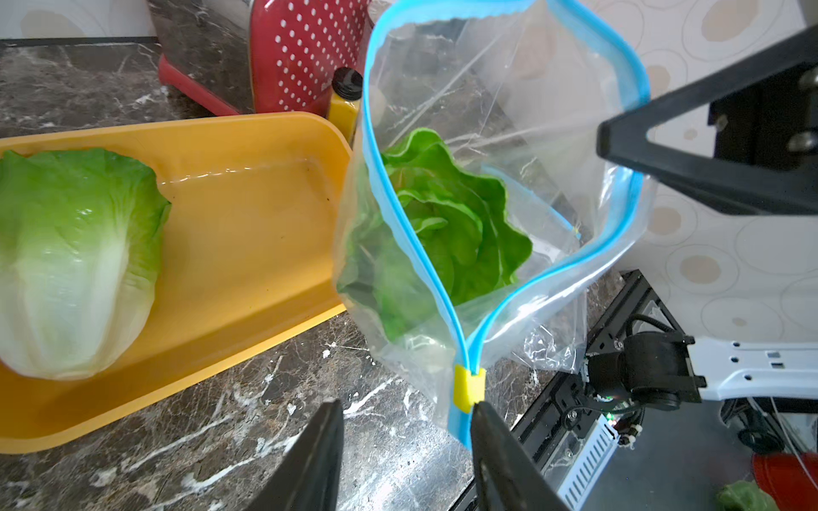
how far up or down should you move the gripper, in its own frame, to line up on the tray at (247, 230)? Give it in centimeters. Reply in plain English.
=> The gripper's vertical error to the tray at (247, 230), expressed in its own frame, is 4.8 cm down.
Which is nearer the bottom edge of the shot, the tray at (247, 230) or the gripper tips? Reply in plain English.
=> The gripper tips are closer to the bottom edge than the tray at (247, 230).
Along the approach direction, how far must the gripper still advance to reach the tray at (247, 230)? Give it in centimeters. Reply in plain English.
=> The axial distance from the jaws to the tray at (247, 230) is 27.2 cm.
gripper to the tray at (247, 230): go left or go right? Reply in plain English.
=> In the photo, the tray at (247, 230) is found to the left of the gripper.
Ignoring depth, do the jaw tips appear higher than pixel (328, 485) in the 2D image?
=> Yes.
